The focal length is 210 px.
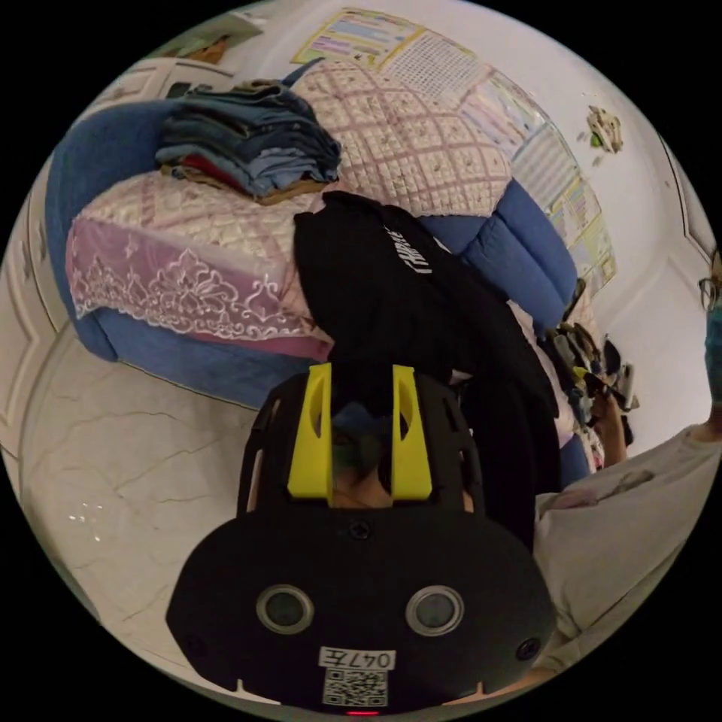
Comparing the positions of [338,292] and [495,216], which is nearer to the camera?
[338,292]

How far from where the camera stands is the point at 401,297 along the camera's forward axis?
50.3 cm

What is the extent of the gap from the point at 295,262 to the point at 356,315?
0.588 feet

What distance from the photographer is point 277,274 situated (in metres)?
0.383

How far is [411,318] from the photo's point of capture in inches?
19.09

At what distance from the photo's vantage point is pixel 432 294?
611 mm

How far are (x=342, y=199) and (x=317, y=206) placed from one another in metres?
0.181

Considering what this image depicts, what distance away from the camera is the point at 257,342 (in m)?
0.442

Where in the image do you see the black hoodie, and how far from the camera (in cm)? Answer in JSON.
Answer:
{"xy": [391, 300], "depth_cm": 47.3}

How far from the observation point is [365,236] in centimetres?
60.8

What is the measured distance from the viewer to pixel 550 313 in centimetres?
166.9

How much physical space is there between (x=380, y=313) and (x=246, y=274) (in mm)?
291

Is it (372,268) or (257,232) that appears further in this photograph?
(372,268)

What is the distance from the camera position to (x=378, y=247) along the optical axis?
610mm

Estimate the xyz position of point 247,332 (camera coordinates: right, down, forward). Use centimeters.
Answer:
(-25.4, -7.9, 41.8)

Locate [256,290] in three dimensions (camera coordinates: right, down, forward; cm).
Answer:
(-21.4, -15.5, 37.5)

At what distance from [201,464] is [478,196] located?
225.0 cm

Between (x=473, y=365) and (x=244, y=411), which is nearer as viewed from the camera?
(x=473, y=365)
